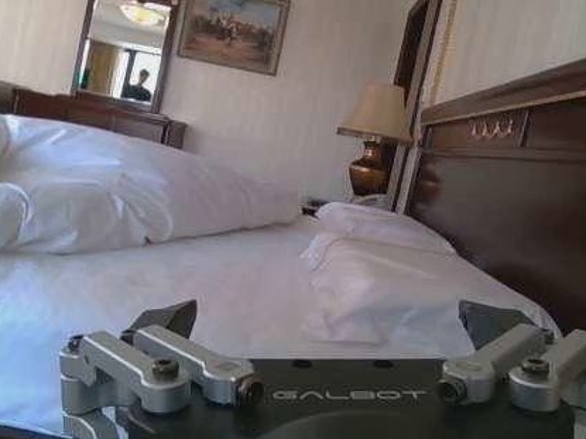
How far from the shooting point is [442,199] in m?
2.160

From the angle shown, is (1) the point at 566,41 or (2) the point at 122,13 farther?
(2) the point at 122,13

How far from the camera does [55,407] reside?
2.813ft

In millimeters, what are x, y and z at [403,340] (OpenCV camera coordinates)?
(187, 205, 949)

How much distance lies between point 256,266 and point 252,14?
3407 millimetres

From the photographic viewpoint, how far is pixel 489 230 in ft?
5.269

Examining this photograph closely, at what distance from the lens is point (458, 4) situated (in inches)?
106.02

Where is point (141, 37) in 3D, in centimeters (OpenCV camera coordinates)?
(-119.4, -144.5, 430.3)

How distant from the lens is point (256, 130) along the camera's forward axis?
4432mm

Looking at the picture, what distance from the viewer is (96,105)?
12.974ft

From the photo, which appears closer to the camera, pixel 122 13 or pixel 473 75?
pixel 473 75

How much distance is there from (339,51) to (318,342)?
376.9cm

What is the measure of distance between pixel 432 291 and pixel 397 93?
2.250 metres

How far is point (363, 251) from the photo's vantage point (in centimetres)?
123.5

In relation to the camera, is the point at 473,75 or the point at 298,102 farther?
the point at 298,102

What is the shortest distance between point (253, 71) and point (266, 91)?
0.187 m

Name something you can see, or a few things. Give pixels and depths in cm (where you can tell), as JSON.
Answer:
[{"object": "headboard", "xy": [548, 182], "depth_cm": 128.3}, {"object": "pillows", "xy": [386, 264]}]

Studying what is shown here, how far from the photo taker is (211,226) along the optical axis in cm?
158.2
